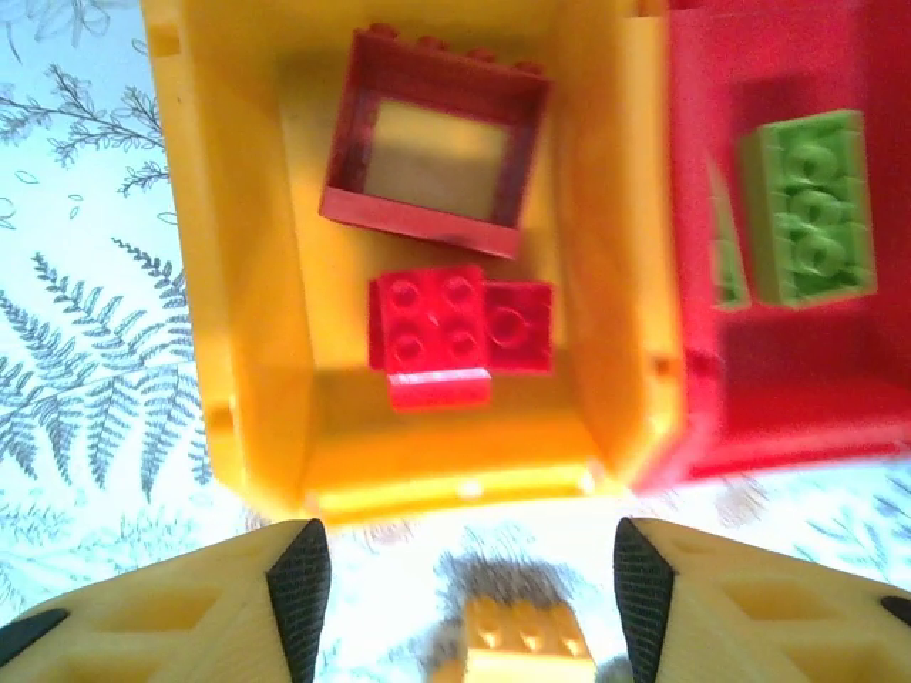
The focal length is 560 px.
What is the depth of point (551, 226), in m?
0.21
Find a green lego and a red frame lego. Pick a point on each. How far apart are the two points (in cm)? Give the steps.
Green lego: pixel (807, 208), depth ≈ 19.7 cm
Red frame lego: pixel (436, 144), depth ≈ 20.4 cm
Offset across the image ≈ 13.6 cm
Depth offset = 20.4 - 19.7 = 0.7 cm
Total distance = sqrt(offset across the image^2 + depth offset^2) = sqrt(13.6^2 + 0.7^2) = 13.6 cm
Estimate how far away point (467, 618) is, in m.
0.22
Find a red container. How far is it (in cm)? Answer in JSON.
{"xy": [797, 377], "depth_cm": 22.3}
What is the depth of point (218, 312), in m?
0.13
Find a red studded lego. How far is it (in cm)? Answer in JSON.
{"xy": [456, 325], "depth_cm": 17.1}
